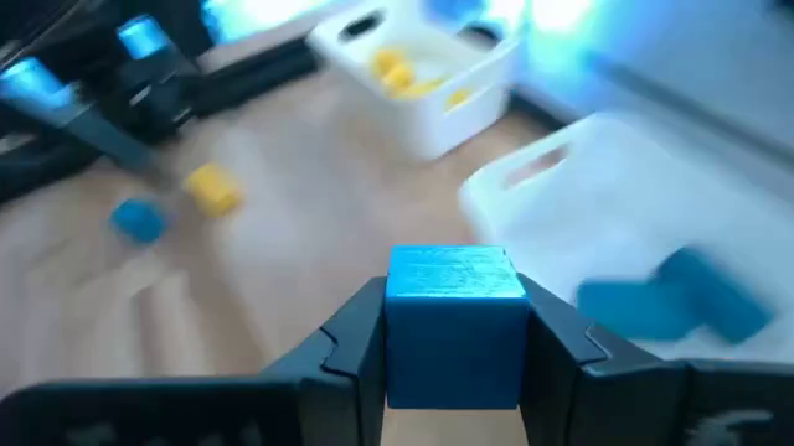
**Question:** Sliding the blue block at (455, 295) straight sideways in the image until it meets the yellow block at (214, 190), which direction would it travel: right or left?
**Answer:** left

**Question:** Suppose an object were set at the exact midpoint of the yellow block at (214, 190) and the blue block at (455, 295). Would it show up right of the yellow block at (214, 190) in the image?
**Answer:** yes

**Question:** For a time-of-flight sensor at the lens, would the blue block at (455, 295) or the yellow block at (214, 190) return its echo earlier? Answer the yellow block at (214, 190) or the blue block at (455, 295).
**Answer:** the blue block

